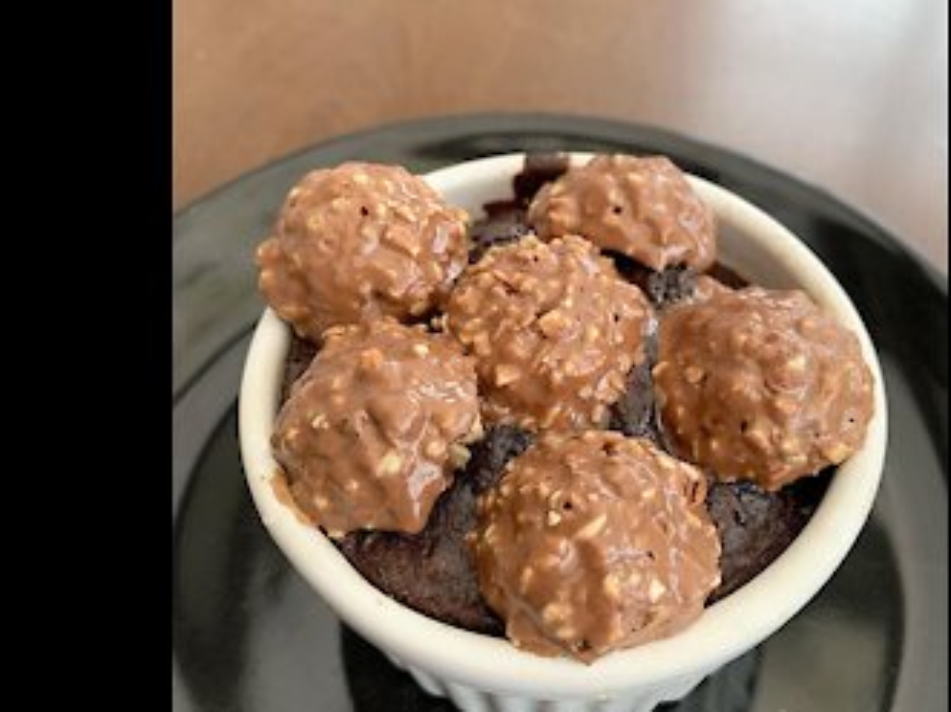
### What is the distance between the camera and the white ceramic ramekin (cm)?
28.1

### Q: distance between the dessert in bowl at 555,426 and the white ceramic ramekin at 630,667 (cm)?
3.8

